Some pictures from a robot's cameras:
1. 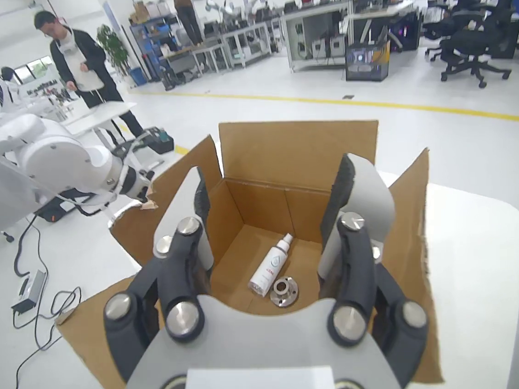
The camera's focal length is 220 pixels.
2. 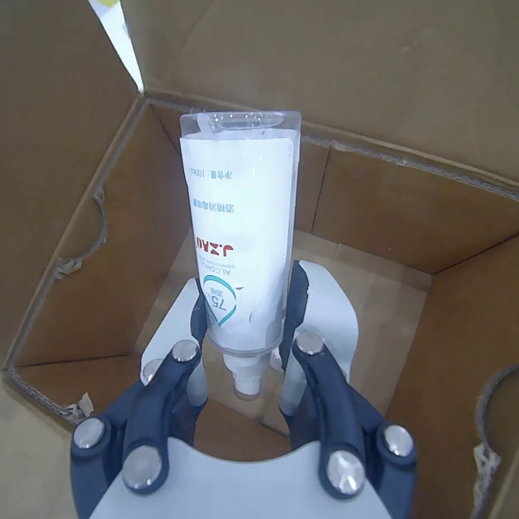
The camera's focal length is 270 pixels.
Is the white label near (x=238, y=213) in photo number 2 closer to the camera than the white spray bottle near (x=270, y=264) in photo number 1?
Yes
